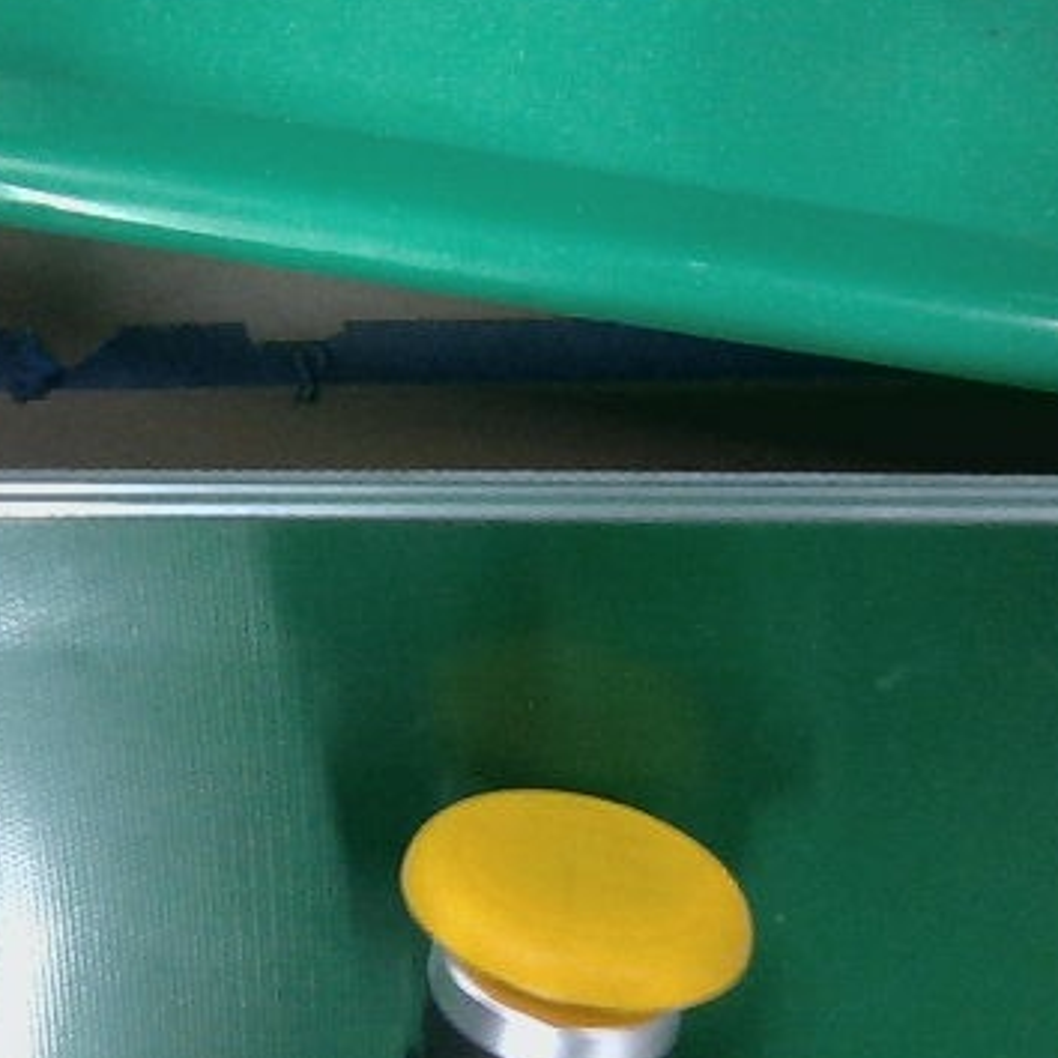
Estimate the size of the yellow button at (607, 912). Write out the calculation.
Actual size ≈ 4.0 cm
Edge pixels: (412, 847), (746, 958)
Size in pixels = sqrt((746 - 412)^2 + (958 - 847)^2) = 352 px
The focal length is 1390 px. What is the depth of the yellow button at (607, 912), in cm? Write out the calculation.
Distance = focal length * actual size / size in pixels = 1390 * 4.0 / 352 = 15.8 cm
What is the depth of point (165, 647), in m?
0.166
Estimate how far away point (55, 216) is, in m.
0.193
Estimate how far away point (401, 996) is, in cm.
17.8
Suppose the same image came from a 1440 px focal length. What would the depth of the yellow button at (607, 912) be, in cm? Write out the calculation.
Distance = focal length * actual size / size in pixels = 1440 * 4.0 / 352 = 16.4 cm
